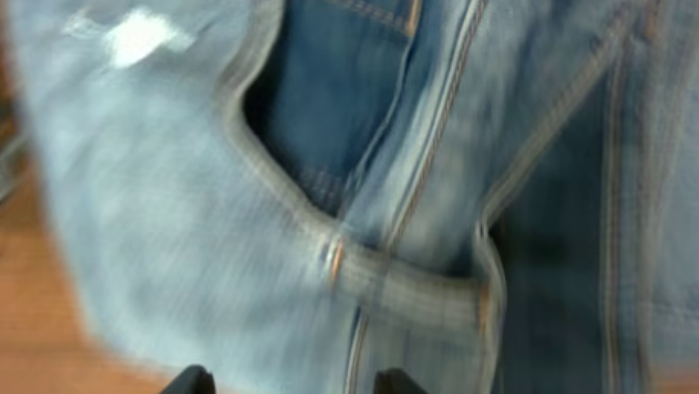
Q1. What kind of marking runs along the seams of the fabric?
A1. Lines of stitching

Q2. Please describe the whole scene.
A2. Blue denim garments in lighter and darker shades lie overlapping on an orange-brown surface. The view is close and blurred, and two dark tips, probably those of the gripper, appear at the bottom edge.

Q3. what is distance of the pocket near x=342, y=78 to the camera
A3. 19.4 cm

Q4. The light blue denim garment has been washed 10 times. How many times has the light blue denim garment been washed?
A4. The light blue denim garment has been washed 10 times.

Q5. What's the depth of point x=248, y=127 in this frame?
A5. 21.0 cm

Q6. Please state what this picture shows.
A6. The picture shows a blurred close-up of light and dark blue denim clothing lying on a brown surface.

